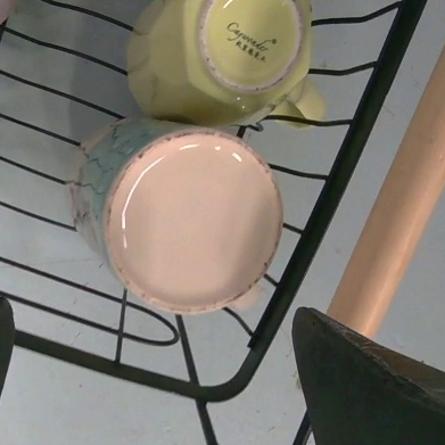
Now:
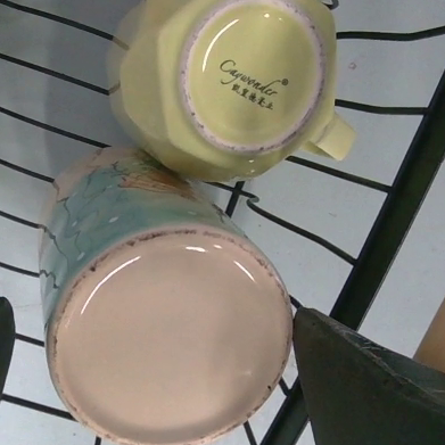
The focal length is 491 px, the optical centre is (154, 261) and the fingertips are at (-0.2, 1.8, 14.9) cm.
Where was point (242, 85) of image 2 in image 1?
[243, 42]
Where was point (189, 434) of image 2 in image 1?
[204, 300]
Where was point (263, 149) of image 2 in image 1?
[258, 89]
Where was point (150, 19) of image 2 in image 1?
out of view
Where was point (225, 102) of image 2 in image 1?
[231, 53]
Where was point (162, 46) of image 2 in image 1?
[186, 9]
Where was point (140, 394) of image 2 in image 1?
[168, 268]
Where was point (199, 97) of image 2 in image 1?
[213, 46]
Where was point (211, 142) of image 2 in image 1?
[220, 82]
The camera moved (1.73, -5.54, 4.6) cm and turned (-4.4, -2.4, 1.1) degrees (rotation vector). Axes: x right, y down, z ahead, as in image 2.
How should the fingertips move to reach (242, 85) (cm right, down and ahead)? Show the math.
Same point in image 1: (243, 42)
Lens distortion: small
With the camera's turn undone = (243, 42) rotated by (4.4, 2.4, -1.1) degrees = (264, -9)
Shift in y = -9 - 85 = -94 px
Pixels from centre = -9 - 261 = -270 px
Depth = (focal length * move down - pixels from centre * move ahead) / shift = (491 * (-5.54) - (-270) * 4.6) / (-94) = (-2720.14 - (-1242)) / (-94) = -1478.14 / (-94) = 15.7 cm
Right of the camera = (x - centre x) * depth / focal length = (242 - 154) * 15.7 / 491 = 2.8 cm
Down from the camera = (y - centre y) * depth / focal length = (85 - 261) * 15.7 / 491 = -5.6 cm
Offset = (right, down, depth) - fingertips = (2.8, -5.6, 15.7) - (-0.2, 1.8, 14.9) = (3.0, -7.4, 0.8) cm
Would closing now pinch that exact spot? no
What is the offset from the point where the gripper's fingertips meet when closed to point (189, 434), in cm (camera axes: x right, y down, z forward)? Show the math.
Same point in image 1: (204, 300)
Lens distortion: small
With the camera's turn undone = (204, 300) rotated by (4.4, 2.4, -1.1) degrees = (225, 261)
Shift in y = 261 - 434 = -173 px
Pixels from centre = 261 - 261 = 0 px
Depth = (focal length * move down - pixels from centre * move ahead) / shift = (491 * (-5.54) - 0 * 4.6) / (-173) = (-2720.14 - 0) / (-173) = -2720.14 / (-173) = 15.7 cm
Right of the camera = (x - centre x) * depth / focal length = (189 - 154) * 15.7 / 491 = 1.1 cm
Down from the camera = (y - centre y) * depth / focal length = (434 - 261) * 15.7 / 491 = 5.5 cm
Offset = (right, down, depth) - fingertips = (1.1, 5.5, 15.7) - (-0.2, 1.8, 14.9) = (1.3, 3.7, 0.8) cm
Would closing now pinch that exact spot? no
